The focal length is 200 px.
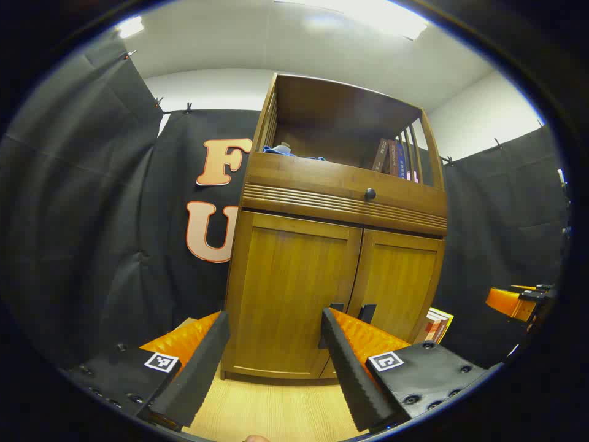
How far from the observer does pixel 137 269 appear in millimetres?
743

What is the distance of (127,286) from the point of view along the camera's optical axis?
0.66 meters

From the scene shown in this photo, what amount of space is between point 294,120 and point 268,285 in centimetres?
83.6

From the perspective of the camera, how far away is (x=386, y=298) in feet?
1.40

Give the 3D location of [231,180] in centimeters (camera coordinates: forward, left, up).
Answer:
(95.1, 32.0, 24.0)

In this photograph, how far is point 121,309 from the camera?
0.59 metres

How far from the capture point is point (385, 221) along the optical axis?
441mm

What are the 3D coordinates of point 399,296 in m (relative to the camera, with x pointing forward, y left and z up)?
(0.431, -0.281, -0.220)

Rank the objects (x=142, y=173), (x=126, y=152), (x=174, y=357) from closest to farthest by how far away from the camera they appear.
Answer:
1. (x=174, y=357)
2. (x=126, y=152)
3. (x=142, y=173)

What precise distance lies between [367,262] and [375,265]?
2.6cm

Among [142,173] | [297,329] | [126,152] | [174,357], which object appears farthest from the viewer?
[142,173]

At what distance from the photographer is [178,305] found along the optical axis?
0.90 m

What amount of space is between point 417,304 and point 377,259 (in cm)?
22.5

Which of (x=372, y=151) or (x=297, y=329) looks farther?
(x=372, y=151)

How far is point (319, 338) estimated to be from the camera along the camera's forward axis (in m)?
0.41

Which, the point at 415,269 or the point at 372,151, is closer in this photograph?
the point at 415,269

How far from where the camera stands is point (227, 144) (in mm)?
977

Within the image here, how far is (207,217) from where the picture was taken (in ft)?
2.99

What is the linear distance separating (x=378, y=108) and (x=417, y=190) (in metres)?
0.49

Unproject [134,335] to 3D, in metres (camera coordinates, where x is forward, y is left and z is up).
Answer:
(0.606, 0.839, -0.707)

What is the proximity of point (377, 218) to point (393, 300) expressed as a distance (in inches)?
9.71

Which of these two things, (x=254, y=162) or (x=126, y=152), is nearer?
(x=254, y=162)

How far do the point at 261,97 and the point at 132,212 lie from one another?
3.716ft
